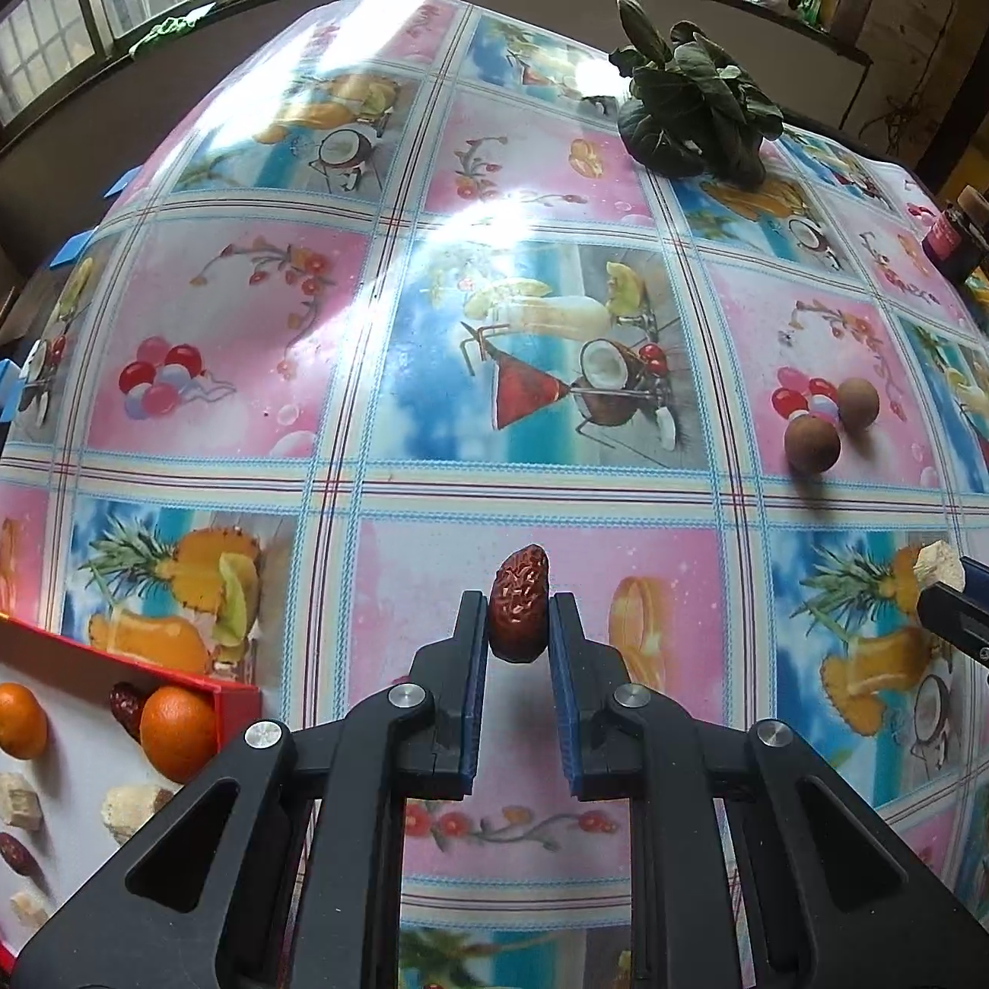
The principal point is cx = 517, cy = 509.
Question: Please state where the wrinkled red date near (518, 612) is relative to the camera as three numbers (x, y, z) in millimetres, using axes x right, y down, z forward.
Answer: (1, 29, 117)

